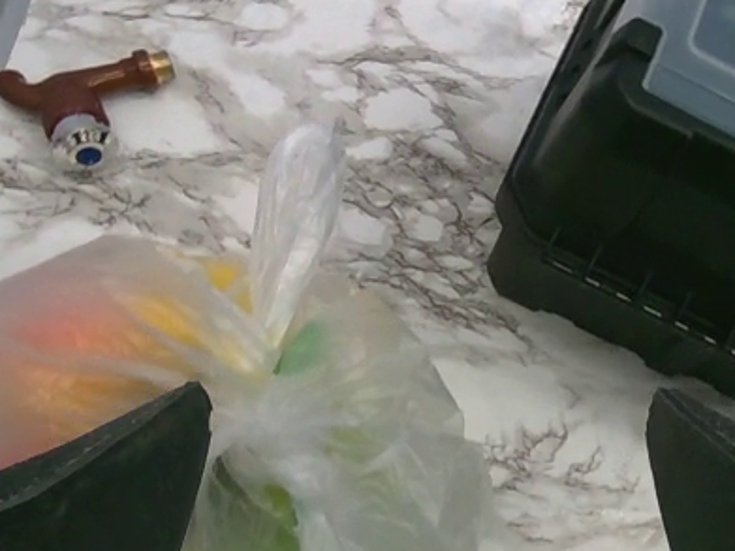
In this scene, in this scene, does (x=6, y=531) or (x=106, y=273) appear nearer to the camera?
(x=6, y=531)

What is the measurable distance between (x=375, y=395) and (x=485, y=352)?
0.644 ft

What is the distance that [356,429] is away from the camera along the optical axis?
0.961ft

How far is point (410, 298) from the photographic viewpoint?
490mm

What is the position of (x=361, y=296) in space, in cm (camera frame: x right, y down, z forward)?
(-0.2, 1.0, 34.9)

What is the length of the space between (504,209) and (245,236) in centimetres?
17.7

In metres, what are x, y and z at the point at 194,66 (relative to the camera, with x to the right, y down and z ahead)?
(-0.120, -0.147, 0.545)

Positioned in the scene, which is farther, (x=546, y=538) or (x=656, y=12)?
(x=546, y=538)

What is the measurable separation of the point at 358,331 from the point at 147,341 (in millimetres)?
85

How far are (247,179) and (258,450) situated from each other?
25.2 cm

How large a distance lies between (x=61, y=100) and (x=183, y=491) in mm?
406

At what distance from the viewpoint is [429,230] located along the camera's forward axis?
512mm

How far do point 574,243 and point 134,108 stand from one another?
12.41 inches

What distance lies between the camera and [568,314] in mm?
482

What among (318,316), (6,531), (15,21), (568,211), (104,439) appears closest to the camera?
(6,531)

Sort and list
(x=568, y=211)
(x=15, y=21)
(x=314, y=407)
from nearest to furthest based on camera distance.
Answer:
(x=314, y=407), (x=568, y=211), (x=15, y=21)

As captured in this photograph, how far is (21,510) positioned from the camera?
9.1 centimetres

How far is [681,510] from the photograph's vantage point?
0.408ft

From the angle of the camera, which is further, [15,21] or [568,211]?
[15,21]

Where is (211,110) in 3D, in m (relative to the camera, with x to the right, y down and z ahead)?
(-0.106, -0.114, 0.532)

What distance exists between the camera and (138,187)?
500mm

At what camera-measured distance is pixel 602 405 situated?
18.60 inches

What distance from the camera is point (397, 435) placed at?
0.28 metres
